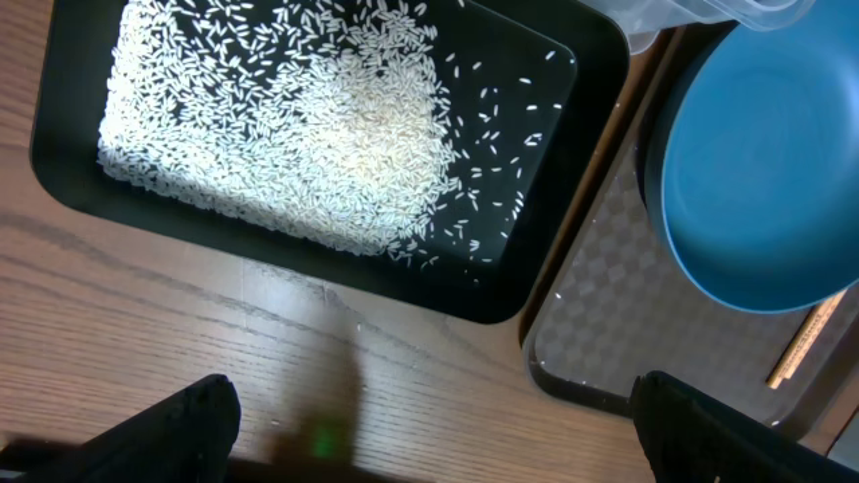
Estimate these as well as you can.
Horizontal and vertical move so the jaws point at the black tray at pixel x=499, y=32? Answer in a sentence. -> You'd go 4.0 cm to the right and 7.0 cm up.
I want to know how far the black tray at pixel x=499, y=32 is from the camera. Tell me briefly. -> Close to 25.9 cm.
